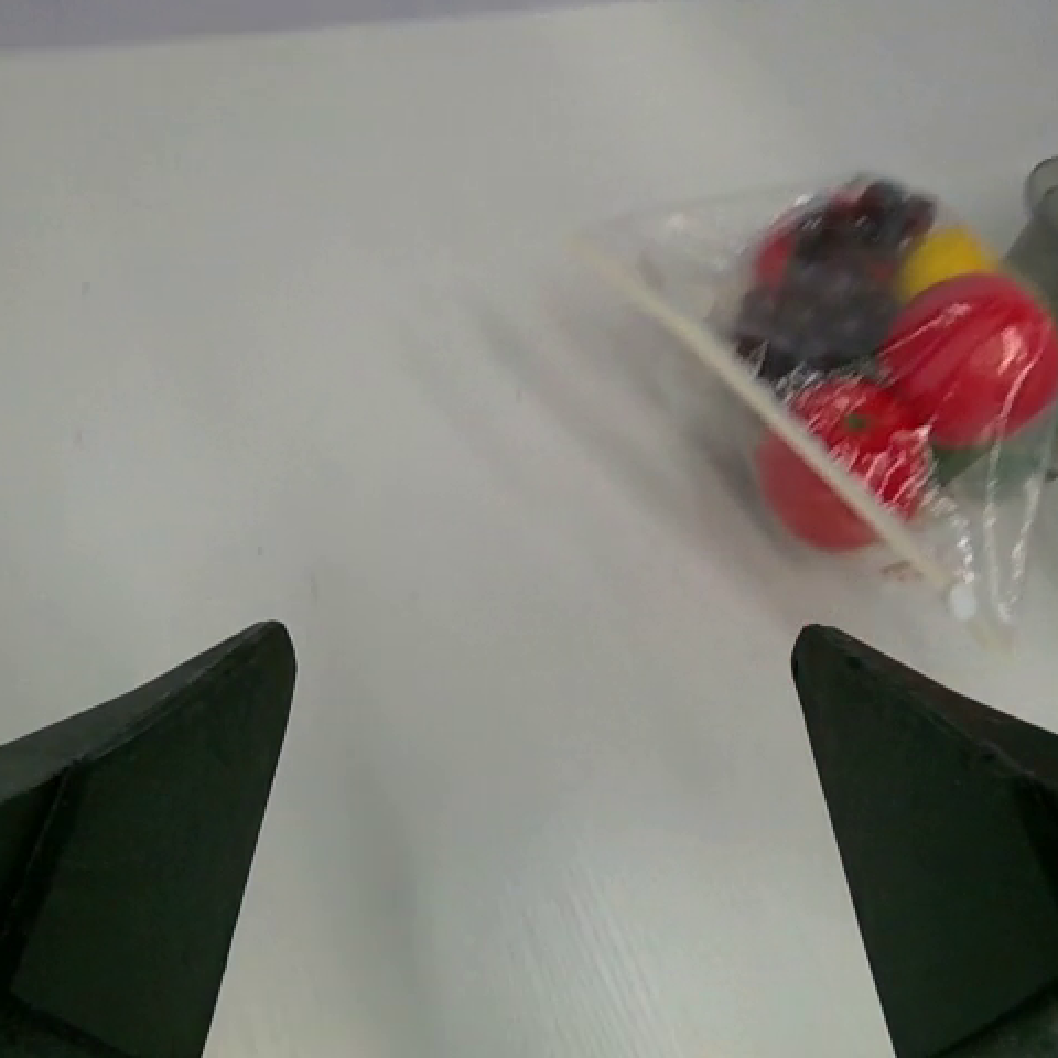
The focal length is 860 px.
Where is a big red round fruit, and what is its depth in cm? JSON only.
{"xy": [970, 353], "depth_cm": 37.5}
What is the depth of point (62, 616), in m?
0.38
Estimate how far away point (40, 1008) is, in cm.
7.7
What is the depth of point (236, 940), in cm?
33.8
